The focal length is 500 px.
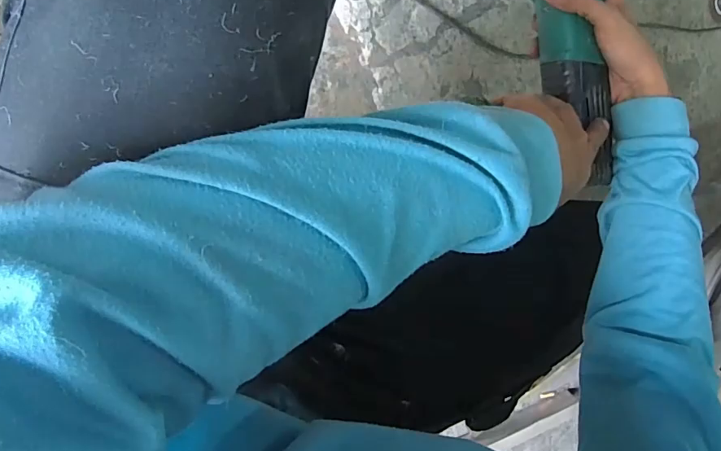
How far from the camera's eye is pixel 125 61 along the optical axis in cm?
13.8

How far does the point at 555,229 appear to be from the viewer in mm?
476

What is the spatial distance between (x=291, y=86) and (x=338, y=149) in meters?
0.031

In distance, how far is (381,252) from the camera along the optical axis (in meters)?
0.184

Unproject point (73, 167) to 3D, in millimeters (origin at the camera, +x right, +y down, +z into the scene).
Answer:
(-100, -21, 154)

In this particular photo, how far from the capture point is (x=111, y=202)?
0.440ft

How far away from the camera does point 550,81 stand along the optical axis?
0.394 m

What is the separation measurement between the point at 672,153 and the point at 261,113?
335 mm

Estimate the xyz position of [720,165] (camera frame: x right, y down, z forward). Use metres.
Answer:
(0.811, -0.152, 0.915)

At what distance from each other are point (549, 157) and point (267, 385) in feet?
0.872

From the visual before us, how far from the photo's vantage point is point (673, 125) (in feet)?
1.159

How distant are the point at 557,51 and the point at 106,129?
0.363m

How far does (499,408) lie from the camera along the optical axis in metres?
0.476

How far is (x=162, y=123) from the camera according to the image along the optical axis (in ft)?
0.518

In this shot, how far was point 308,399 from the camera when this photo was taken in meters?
0.386

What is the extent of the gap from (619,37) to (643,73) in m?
0.037

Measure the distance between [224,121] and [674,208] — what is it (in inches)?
13.58

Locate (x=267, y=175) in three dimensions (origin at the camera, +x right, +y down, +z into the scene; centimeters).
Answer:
(-3.0, -1.6, 16.0)
